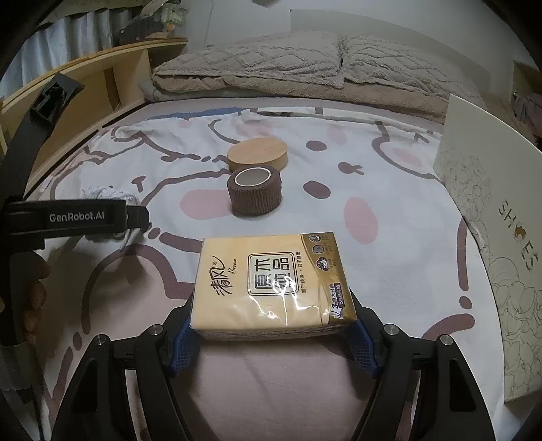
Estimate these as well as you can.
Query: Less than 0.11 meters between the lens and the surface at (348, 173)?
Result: no
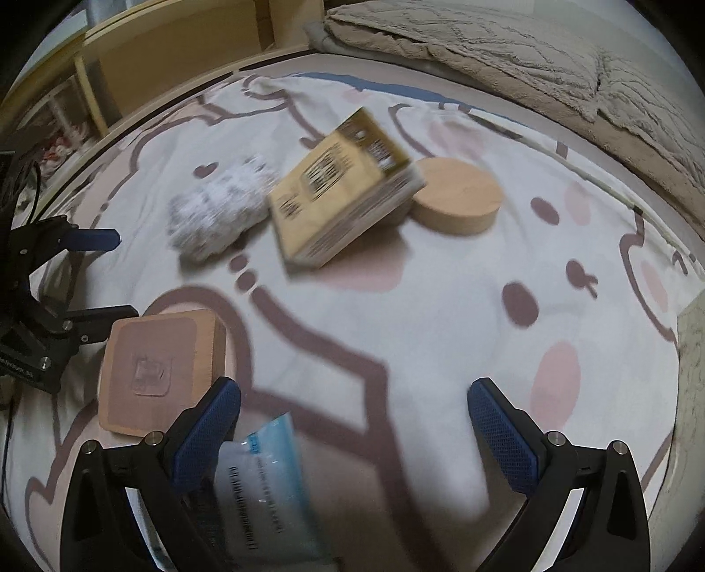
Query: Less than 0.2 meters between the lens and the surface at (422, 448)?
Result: yes
